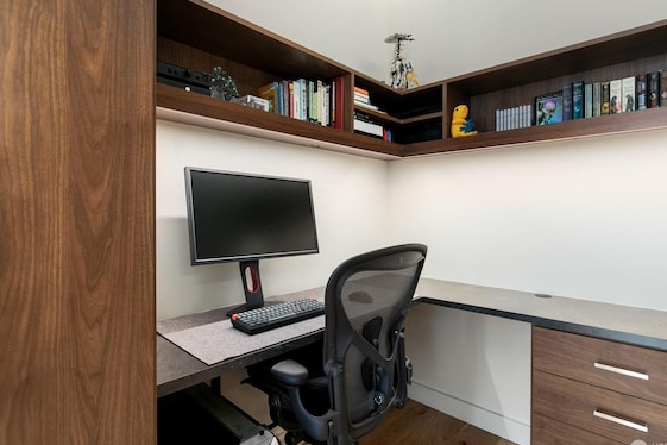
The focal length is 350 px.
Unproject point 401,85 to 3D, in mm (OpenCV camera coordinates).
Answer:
(468, -950, 2398)

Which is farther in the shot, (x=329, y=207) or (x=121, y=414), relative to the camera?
(x=329, y=207)

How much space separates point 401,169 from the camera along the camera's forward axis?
2.56 m

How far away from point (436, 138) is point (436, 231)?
618mm

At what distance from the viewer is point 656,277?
5.34 feet

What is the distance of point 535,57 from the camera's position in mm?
1735

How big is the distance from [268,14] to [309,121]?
712mm

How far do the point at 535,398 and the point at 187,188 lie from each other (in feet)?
5.46

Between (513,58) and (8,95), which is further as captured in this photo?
(513,58)

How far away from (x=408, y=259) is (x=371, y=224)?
1.20 meters

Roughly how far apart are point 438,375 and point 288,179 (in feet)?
5.37

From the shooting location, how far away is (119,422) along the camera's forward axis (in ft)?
2.35

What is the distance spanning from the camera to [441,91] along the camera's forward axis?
7.08ft

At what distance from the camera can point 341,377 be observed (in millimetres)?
1196

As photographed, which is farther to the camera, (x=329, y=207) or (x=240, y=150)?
(x=329, y=207)

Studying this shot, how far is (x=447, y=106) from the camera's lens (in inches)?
81.9

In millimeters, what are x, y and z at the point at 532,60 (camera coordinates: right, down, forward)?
(1000, -818, 1738)

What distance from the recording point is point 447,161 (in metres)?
2.30

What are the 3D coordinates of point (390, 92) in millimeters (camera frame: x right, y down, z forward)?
(364, -831, 2216)

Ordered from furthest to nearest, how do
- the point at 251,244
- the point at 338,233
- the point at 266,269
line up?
the point at 338,233 > the point at 266,269 > the point at 251,244

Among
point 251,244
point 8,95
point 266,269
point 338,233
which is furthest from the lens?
point 338,233

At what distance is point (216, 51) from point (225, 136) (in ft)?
1.30

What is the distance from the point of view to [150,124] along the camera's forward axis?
0.74 m
